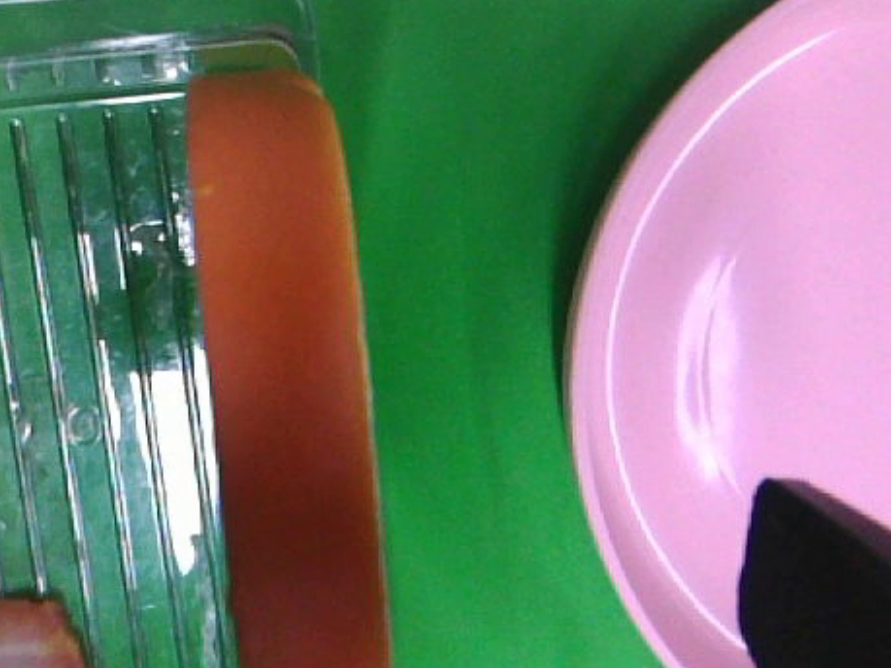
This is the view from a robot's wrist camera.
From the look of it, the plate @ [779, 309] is 24.3 cm from the camera.
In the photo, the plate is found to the right of the gripper.
